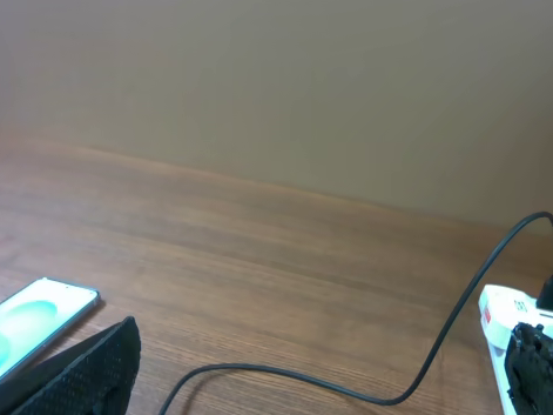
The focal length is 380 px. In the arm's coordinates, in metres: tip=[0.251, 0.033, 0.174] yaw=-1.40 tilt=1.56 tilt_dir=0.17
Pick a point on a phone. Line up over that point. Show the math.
Phone: pixel (11, 336)
Going straight down, the gripper lands: below the picture
Gap right in the picture ≈ -0.224 m
Gap up in the picture ≈ 0.152 m
Picture right, in the arm's axes = (cos(yaw), sin(yaw)) = (cos(-1.40), sin(-1.40)) = (0.170, -0.985)
Picture up, in the arm's axes = (-sin(yaw), cos(yaw)) = (0.985, 0.170)
Move = gap right × picture right + gap up × picture up = -0.224 × (0.170, -0.985) + 0.152 × (0.985, 0.170) = (0.112, 0.246) m
Goal = tip + move = (0.251, 0.033) + (0.112, 0.246) = (0.363, 0.279) m
Distance to move = √(0.112² + 0.246²) = 0.270 m
Lined up to begin with (within 0.02 m)? 0.270 ≥ 0.02, so no
